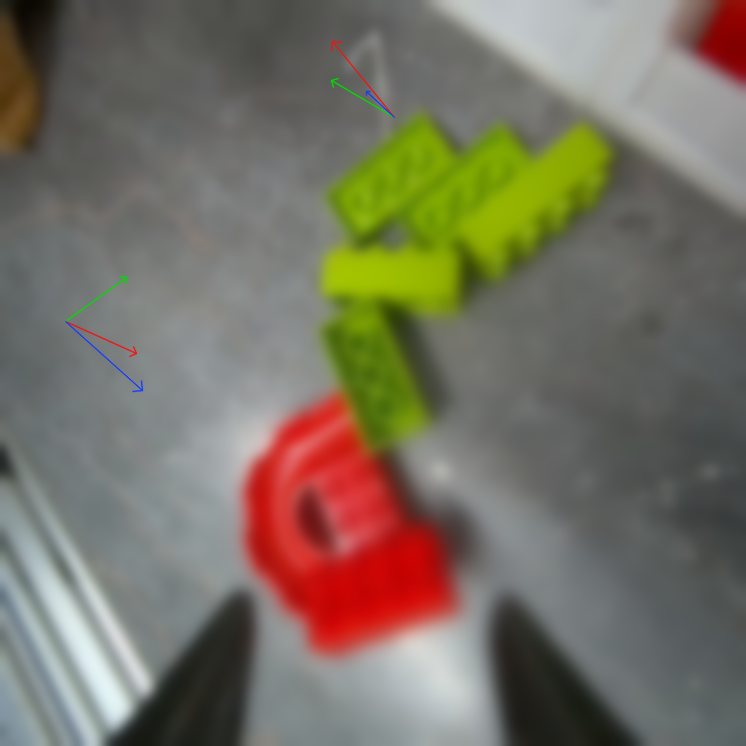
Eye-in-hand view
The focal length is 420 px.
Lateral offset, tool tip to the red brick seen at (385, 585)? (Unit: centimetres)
Maybe 0.5 centimetres to the right.
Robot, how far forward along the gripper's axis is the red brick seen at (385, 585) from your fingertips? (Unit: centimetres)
5.5 centimetres along the approach axis.
